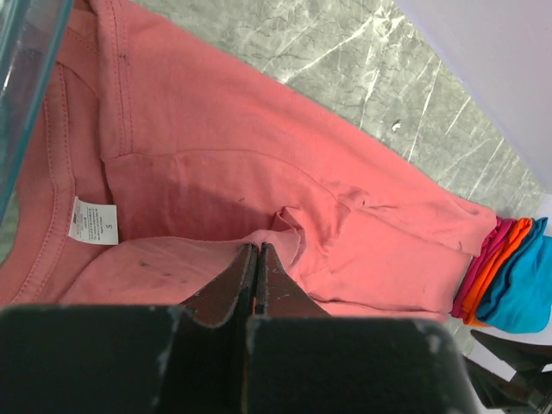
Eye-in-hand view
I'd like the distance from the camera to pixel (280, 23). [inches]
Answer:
Roughly 9.7 in from the viewpoint.
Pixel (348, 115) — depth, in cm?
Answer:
Estimated at 31.6 cm.
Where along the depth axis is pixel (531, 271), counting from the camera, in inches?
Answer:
It's roughly 24.2 in from the lens.
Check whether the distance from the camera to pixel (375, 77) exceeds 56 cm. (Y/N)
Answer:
N
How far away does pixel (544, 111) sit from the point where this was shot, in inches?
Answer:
About 16.3 in from the camera.
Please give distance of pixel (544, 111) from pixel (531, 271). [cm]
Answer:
Roughly 33.9 cm.
